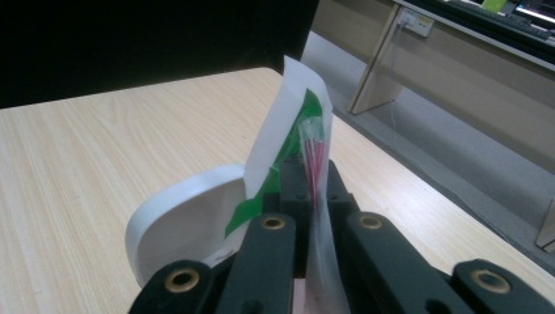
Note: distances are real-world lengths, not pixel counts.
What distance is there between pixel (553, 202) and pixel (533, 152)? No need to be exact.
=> 69 cm
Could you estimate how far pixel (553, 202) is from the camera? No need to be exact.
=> 167 cm
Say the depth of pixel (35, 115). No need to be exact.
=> 38 cm
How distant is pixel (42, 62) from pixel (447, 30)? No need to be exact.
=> 156 cm
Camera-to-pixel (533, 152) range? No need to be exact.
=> 127 cm
